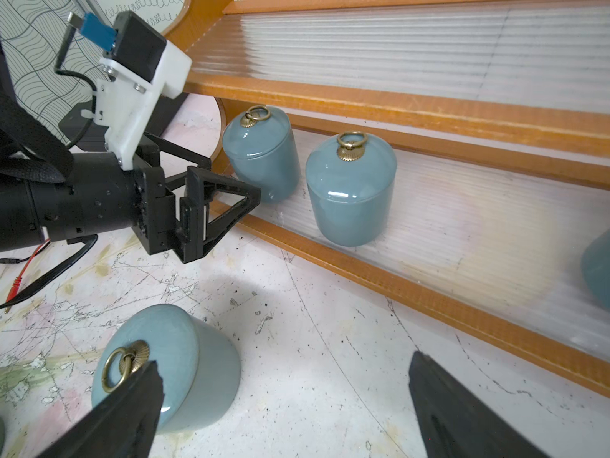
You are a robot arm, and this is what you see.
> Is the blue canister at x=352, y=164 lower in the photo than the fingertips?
No.
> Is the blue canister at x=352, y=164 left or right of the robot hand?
Pretty sure it's right.
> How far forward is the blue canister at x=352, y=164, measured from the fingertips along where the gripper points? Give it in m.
I'd say 0.140 m.
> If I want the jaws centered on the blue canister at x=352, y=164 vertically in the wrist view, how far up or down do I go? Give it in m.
Looks like 0.037 m up.
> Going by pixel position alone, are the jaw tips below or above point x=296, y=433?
In the photo, the jaw tips are above point x=296, y=433.
